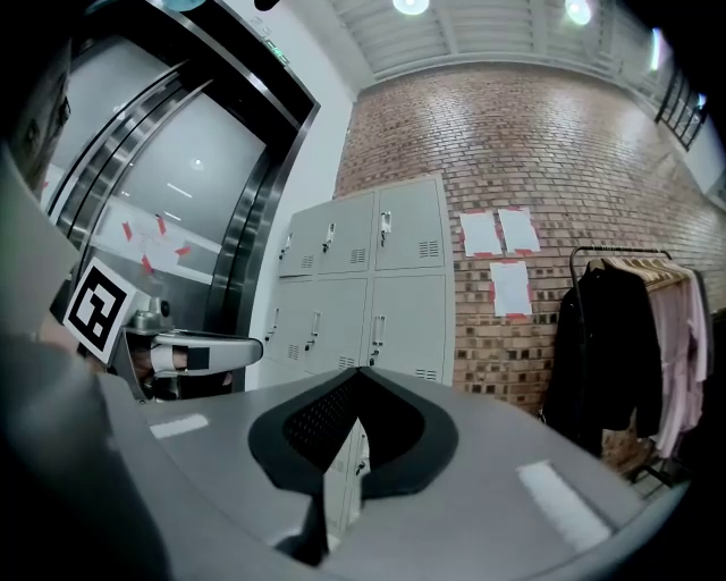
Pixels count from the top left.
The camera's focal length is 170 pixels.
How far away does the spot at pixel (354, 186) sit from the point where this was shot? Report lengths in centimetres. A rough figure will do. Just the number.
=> 146
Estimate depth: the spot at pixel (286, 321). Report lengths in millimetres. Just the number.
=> 815
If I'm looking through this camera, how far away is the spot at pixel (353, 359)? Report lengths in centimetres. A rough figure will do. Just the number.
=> 61
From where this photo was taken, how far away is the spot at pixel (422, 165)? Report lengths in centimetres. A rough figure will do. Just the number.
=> 119
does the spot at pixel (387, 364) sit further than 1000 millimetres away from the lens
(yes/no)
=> No.
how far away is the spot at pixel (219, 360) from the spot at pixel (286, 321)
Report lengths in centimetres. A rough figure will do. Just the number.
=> 75
